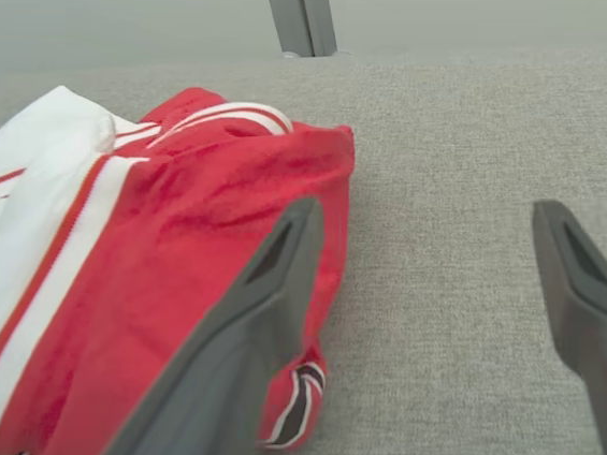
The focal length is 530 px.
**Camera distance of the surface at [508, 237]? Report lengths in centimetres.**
Maybe 21.1 centimetres.

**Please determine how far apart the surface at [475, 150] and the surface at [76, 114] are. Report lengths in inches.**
Roughly 7.7 inches.

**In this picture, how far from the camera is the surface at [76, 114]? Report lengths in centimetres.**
The surface at [76, 114] sits about 27.7 centimetres away.

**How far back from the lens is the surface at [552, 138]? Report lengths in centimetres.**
The surface at [552, 138] sits about 25.4 centimetres away.

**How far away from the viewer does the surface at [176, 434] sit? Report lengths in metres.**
Approximately 0.068 metres.

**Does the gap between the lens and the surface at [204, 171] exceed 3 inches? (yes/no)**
Yes

